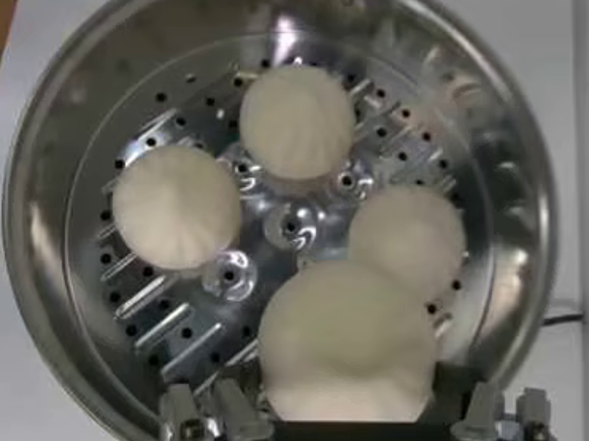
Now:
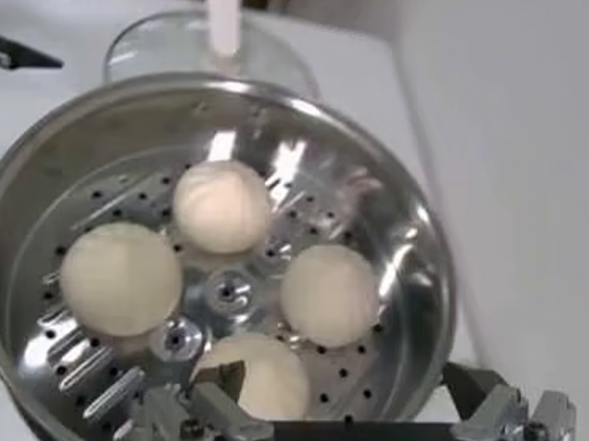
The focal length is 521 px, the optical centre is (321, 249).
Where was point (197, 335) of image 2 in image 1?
[253, 275]
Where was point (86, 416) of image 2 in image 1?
[136, 346]
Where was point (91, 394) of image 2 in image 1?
[142, 325]
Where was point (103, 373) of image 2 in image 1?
[155, 305]
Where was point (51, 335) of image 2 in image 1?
[106, 259]
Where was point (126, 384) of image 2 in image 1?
[176, 320]
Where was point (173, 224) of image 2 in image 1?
[239, 142]
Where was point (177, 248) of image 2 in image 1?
[240, 169]
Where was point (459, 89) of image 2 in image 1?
out of view
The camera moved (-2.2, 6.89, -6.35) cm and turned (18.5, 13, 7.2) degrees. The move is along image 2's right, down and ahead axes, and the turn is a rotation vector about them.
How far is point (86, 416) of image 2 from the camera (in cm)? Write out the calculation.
Match in image 1: (136, 346)
Lens distortion: small
Without the rotation = (136, 346) rotated by (-18.5, -13, -7.2) degrees = (-22, 604)
Disparity in y = 604 - 416 = 188 px
Pixels from centre = 604 - 249 = 355 px
Depth = (focal length * move down - pixels from centre * move ahead) / disparity = (521 * 6.89 - 355 * (-6.35)) / 188 = (3589.69 - (-2254.25)) / 188 = 5843.94 / 188 = 31.1 cm
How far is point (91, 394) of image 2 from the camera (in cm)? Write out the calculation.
Match in image 1: (142, 325)
Lens distortion: small
Without the rotation = (142, 325) rotated by (-18.5, -13, -7.2) degrees = (-12, 572)
Disparity in y = 572 - 394 = 178 px
Pixels from centre = 572 - 249 = 323 px
Depth = (focal length * move down - pixels from centre * move ahead) / disparity = (521 * 6.89 - 323 * (-6.35)) / 178 = (3589.69 - (-2051.05)) / 178 = 5640.74 / 178 = 31.7 cm
